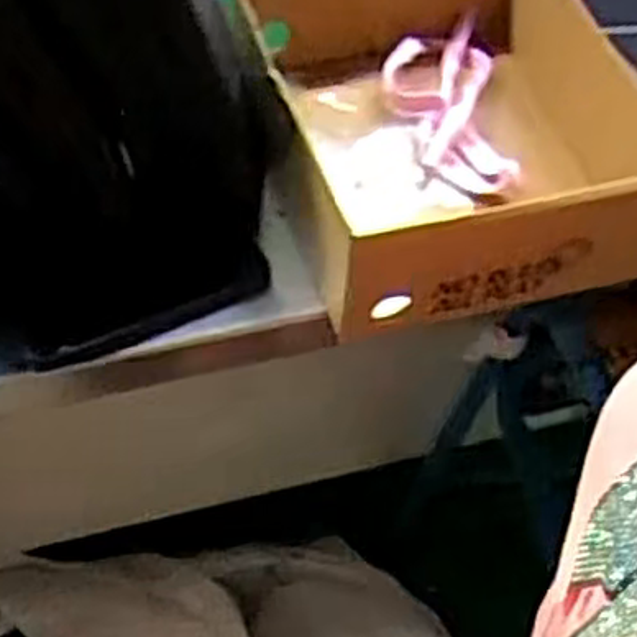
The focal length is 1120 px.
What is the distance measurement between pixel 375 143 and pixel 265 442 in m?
0.437

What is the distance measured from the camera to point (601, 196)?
0.668 metres

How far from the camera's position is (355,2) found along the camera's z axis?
0.844 metres

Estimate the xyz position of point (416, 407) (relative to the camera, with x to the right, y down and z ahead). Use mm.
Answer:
(96, 89, 1112)

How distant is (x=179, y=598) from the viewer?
1234mm

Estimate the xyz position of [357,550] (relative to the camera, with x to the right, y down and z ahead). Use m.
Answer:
(0.046, 0.278, 1.330)

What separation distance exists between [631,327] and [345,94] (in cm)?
31.2

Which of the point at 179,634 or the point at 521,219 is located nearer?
the point at 521,219

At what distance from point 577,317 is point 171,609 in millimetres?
563

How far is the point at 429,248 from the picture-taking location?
656 millimetres

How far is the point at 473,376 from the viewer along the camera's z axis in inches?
41.47

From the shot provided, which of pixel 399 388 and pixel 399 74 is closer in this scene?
pixel 399 74

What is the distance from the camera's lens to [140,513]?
1.212m

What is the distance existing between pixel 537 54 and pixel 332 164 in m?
0.180

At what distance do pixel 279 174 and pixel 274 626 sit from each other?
63.4 cm

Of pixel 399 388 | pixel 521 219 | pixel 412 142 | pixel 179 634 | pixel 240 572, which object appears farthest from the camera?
pixel 240 572

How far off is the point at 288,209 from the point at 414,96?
5.50 inches

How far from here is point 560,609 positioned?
0.328 metres

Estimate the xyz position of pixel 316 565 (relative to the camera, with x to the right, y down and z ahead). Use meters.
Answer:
(-0.003, 0.294, 1.317)

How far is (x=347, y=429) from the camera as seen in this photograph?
1153 mm

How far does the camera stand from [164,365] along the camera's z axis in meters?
0.708

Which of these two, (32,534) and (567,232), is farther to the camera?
(32,534)

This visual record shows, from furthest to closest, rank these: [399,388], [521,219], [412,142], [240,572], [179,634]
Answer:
[240,572] > [179,634] > [399,388] > [412,142] > [521,219]
